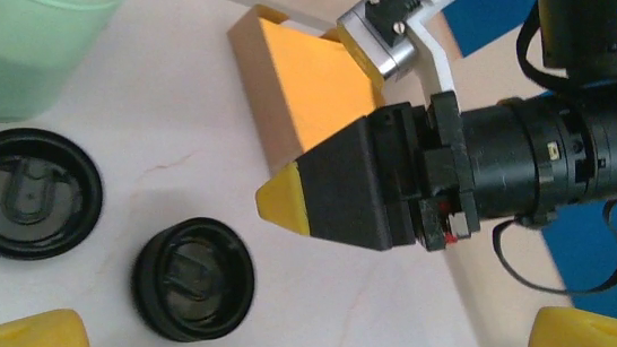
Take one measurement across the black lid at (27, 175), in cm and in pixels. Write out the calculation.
Actual size ≈ 8.7 cm
Edge pixels: (27, 129), (27, 259)
Size in pixels = 259 − 129 = 130 px
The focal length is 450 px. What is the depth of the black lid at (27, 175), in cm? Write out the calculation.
Distance from the camera = focal length × actual size ÷ size in pixels = 450 × 8.7 ÷ 130 = 30.1 cm
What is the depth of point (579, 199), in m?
0.203
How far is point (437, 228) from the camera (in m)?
0.194
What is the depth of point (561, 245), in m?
0.642
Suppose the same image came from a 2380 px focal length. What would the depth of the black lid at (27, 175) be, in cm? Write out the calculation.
Distance from the camera = focal length × actual size ÷ size in pixels = 2380 × 8.7 ÷ 130 = 159.3 cm
